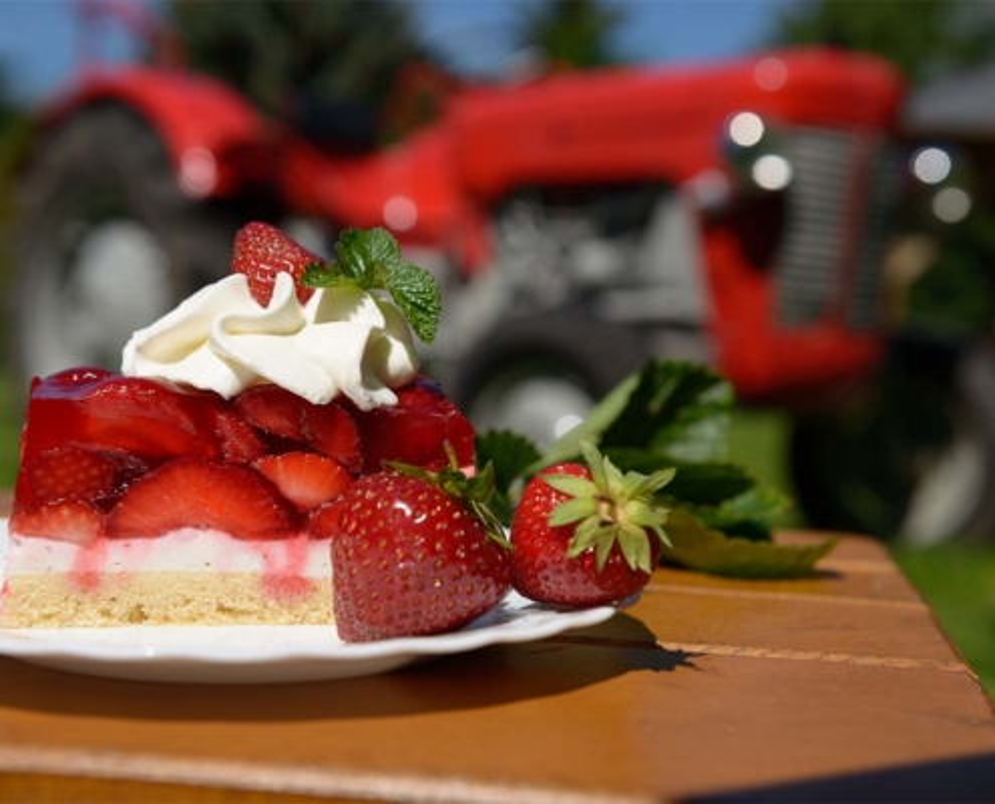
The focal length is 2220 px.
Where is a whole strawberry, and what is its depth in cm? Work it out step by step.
Location: (415, 553)
Edges: (334, 587), (491, 521)
Size in the image = sqrt((491 - 334)^2 + (587 - 521)^2) = 170 px
Actual size ≈ 3.2 cm
Distance = focal length * actual size / size in the image = 2220 * 3.2 / 170 = 41.8 cm
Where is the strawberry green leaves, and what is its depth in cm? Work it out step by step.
Location: (700, 469)
Edges: (616, 388), (784, 573)
Size in the image = sqrt((784 - 616)^2 + (573 - 388)^2) = 250 px
Actual size ≈ 6.3 cm
Distance = focal length * actual size / size in the image = 2220 * 6.3 / 250 = 55.9 cm
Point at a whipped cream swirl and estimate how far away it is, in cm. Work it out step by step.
Location: (280, 344)
Edges: (131, 338), (413, 348)
Size in the image = sqrt((413 - 131)^2 + (348 - 338)^2) = 282 px
Actual size ≈ 5.8 cm
Distance = focal length * actual size / size in the image = 2220 * 5.8 / 282 = 45.7 cm
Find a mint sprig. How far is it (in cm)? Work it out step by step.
Location: (380, 274)
Edges: (336, 252), (441, 310)
Size in the image = sqrt((441 - 336)^2 + (310 - 252)^2) = 120 px
Actual size ≈ 2.4 cm
Distance = focal length * actual size / size in the image = 2220 * 2.4 / 120 = 44.4 cm
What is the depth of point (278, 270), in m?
0.467
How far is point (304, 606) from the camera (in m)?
0.464
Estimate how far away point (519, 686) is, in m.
0.414
